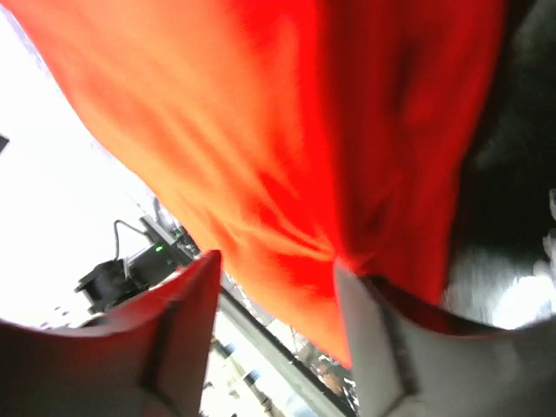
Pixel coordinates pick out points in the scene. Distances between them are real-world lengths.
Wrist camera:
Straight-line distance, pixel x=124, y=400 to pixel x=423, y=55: 94 mm.
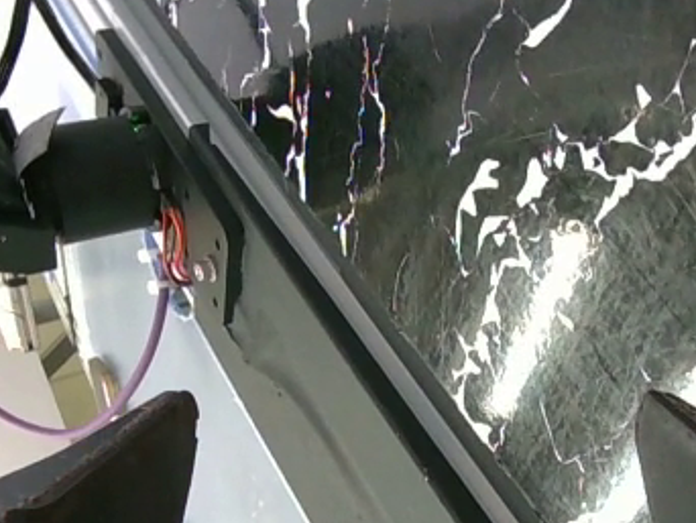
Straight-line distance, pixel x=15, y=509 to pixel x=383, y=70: 185 mm.
